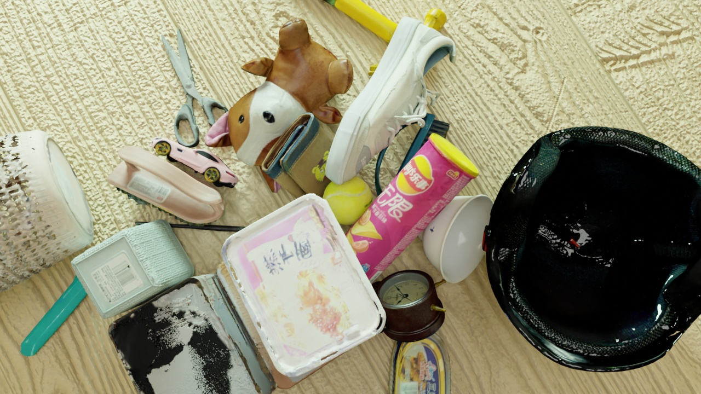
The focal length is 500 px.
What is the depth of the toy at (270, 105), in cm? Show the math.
Edges: (307, 28), (205, 144)
Physical span parallel to the image plane ≈ 20.0 cm
Span in the image = sqrt((307 - 205)^2 + (144 - 28)^2) = 154 px
Depth = focal length * physical span / span in the image = 500 * 20.0 / 154 = 64.9 cm
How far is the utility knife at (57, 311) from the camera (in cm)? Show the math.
Edges: (81, 284), (24, 355)
Physical span parallel to the image plane ≈ 11.9 cm
Span in the image = sqrt((81 - 24)^2 + (355 - 284)^2) = 91 px
Depth = focal length * physical span / span in the image = 500 * 11.9 / 91 = 65.4 cm
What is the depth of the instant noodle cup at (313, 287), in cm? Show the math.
Edges: (265, 217), (339, 356)
Physical span parallel to the image plane ≈ 18.1 cm
Span in the image = sqrt((339 - 265)^2 + (356 - 217)^2) = 157 px
Depth = focal length * physical span / span in the image = 500 * 18.1 / 157 = 57.6 cm
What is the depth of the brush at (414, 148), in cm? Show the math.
Edges: (375, 187), (448, 123)
Physical span parallel to the image plane ≈ 13.0 cm
Span in the image = sqrt((448 - 375)^2 + (187 - 123)^2) = 97 px
Depth = focal length * physical span / span in the image = 500 * 13.0 / 97 = 67.0 cm
